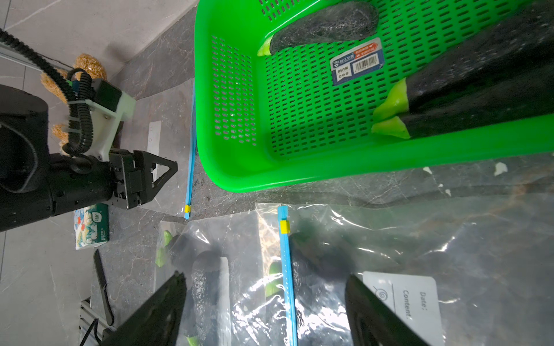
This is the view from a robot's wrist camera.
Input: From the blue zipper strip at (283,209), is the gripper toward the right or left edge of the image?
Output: left
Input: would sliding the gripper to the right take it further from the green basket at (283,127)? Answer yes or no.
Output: no
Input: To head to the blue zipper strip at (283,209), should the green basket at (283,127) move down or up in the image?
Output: down
